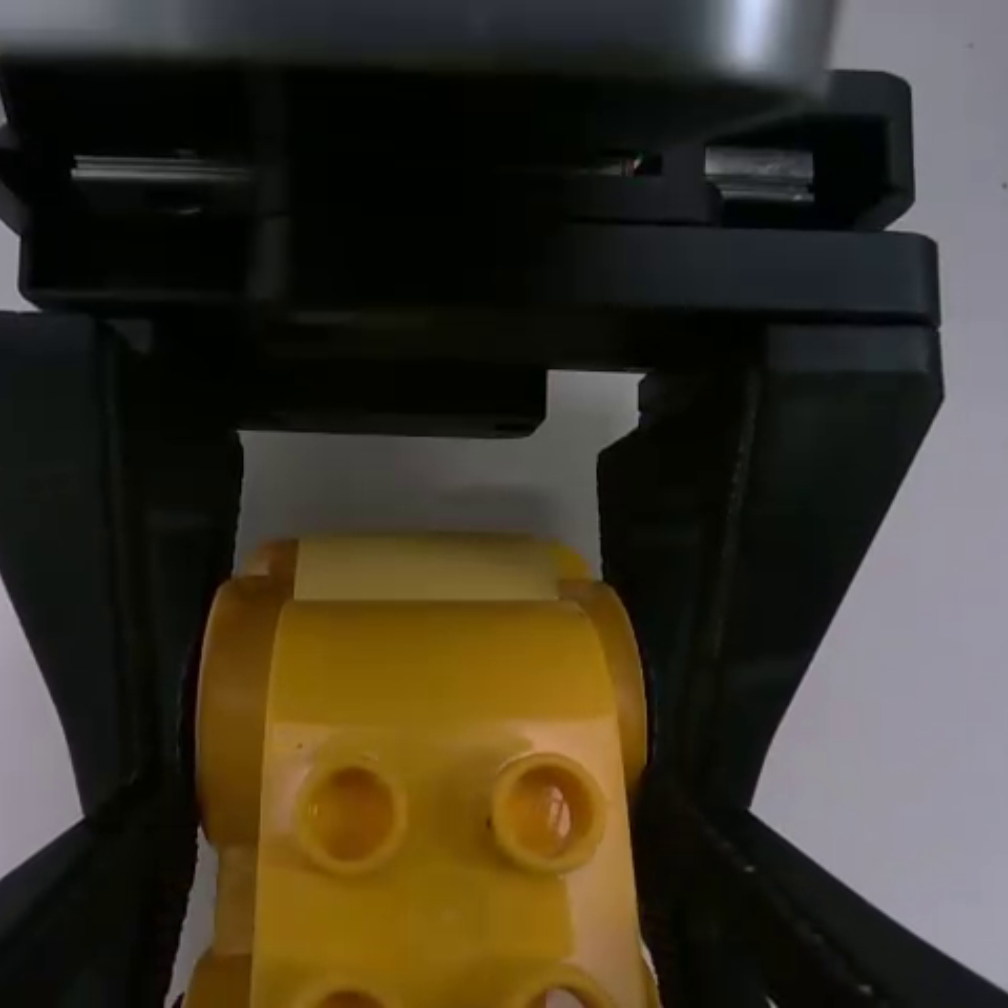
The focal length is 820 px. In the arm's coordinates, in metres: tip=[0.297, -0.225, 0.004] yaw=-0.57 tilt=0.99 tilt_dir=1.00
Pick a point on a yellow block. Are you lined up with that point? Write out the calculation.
Yellow block: pixel (421, 767)
Spot straight below the gripper: (417, 809)
Gap right in the picture ≈ 0.001 m
Gap up in the picture ≈ -0.001 m
Picture right, in the arm's axes = (cos(yaw), sin(yaw)) = (cos(-0.57), sin(-0.57)) = (0.842, -0.540)
Picture up, in the arm's axes = (-sin(yaw), cos(yaw)) = (0.540, 0.842)
Move = gap right × picture right + gap up × picture up = 0.001 × (0.842, -0.540) + (-0.001) × (0.540, 0.842) = (0.000, -0.001) m
Target = tip + move = (0.297, -0.225) + (0.000, -0.001) = (0.297, -0.226) m
Distance to move = √(0.000² + (-0.001)²) = 0.001 m
Lined up (within 0.02 m)? 0.001 < 0.02, so yes
